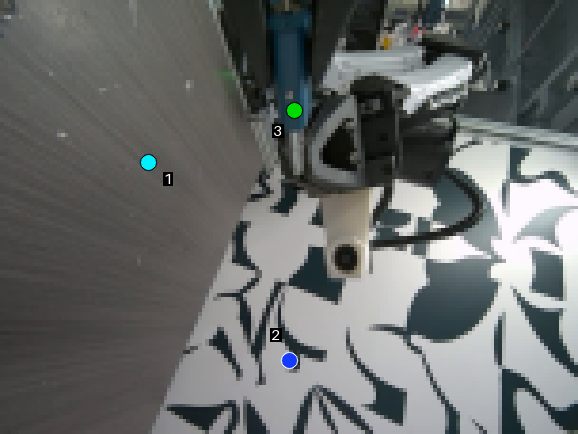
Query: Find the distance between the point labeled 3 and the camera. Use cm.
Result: 9.2
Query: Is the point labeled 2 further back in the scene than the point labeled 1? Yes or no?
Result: yes
